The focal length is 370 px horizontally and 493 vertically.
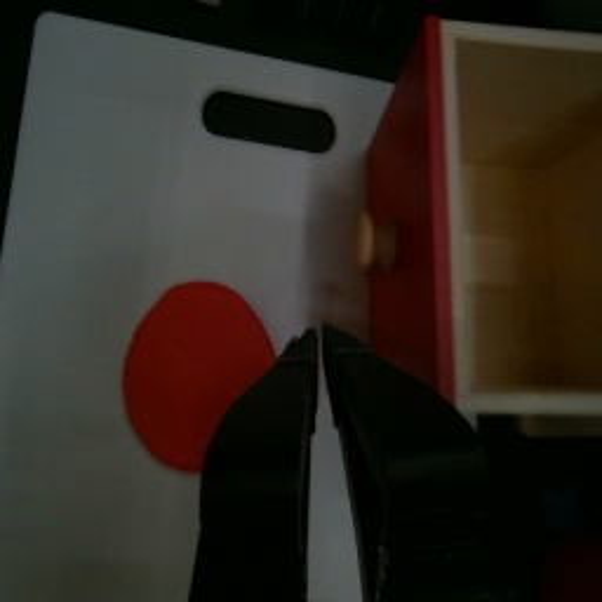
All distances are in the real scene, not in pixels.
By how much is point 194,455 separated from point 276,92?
18.2 cm

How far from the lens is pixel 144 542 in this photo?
0.21 m

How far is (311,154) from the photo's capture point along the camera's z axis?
0.810 ft

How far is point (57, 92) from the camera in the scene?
0.771 feet

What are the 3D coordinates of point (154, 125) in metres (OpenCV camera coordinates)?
(-0.094, -0.086, 0.239)

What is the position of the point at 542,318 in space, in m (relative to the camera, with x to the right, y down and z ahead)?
(0.164, 0.009, 0.246)

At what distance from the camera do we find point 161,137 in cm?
23.8

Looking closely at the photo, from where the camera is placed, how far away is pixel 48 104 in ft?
0.77

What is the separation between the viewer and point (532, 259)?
0.25 metres

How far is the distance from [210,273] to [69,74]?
13.7cm

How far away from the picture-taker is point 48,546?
0.660 feet

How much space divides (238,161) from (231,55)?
5.9cm

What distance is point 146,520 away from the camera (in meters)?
0.21

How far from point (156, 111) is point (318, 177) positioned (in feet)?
0.37

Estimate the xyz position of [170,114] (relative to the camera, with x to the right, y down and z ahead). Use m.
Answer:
(-0.084, -0.093, 0.241)

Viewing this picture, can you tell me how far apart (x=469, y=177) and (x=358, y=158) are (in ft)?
0.26

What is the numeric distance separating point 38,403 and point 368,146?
236mm

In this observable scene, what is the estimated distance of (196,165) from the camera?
0.780ft
